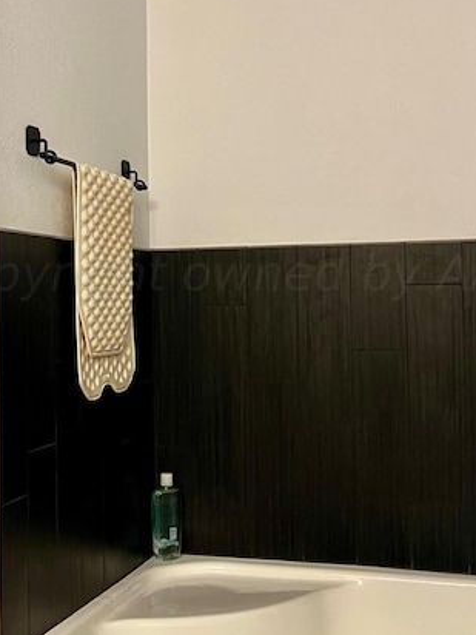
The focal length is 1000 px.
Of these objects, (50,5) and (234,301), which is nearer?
(50,5)

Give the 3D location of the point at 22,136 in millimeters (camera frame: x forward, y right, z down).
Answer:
(2162, -477, -401)

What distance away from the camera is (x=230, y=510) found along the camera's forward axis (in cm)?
297

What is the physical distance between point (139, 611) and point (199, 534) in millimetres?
493

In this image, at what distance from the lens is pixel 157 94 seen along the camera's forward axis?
3012 millimetres

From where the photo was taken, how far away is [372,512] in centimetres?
285

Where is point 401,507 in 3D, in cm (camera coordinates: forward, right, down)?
(283, 45, 52)

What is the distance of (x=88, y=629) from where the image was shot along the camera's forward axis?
2366mm

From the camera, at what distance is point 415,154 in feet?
9.24

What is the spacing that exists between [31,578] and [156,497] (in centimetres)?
76

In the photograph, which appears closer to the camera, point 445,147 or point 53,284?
point 53,284

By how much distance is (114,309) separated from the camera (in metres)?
2.53

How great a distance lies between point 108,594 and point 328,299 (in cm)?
101

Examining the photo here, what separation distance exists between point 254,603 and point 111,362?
28.4 inches

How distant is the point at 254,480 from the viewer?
9.65 ft

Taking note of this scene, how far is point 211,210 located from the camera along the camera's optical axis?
2.97 metres

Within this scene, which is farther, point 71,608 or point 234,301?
point 234,301

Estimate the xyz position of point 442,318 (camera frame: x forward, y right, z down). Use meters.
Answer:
(2.80, 0.56, 0.00)

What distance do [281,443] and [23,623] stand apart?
1001 millimetres

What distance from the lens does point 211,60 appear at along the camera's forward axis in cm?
296

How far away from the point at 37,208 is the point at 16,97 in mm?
259
